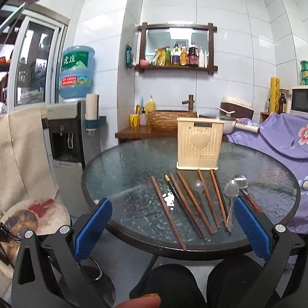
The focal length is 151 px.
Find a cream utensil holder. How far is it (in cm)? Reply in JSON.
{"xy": [199, 143], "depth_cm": 44.2}
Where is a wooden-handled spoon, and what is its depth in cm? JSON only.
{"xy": [244, 185], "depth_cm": 35.6}
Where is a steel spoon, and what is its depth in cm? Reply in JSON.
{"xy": [231, 193], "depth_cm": 32.8}
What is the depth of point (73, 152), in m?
0.867
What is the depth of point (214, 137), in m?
0.435
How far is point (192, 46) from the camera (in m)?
1.089
